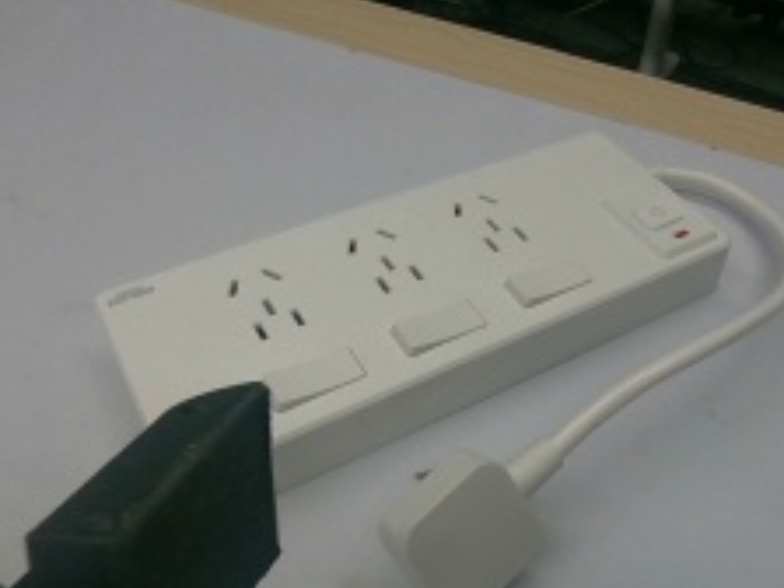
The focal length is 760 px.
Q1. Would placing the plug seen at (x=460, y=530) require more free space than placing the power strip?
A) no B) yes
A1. A

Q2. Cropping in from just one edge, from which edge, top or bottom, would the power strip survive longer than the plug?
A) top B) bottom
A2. B

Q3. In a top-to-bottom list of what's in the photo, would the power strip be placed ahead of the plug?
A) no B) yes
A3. B

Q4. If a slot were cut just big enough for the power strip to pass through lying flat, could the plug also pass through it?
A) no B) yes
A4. B

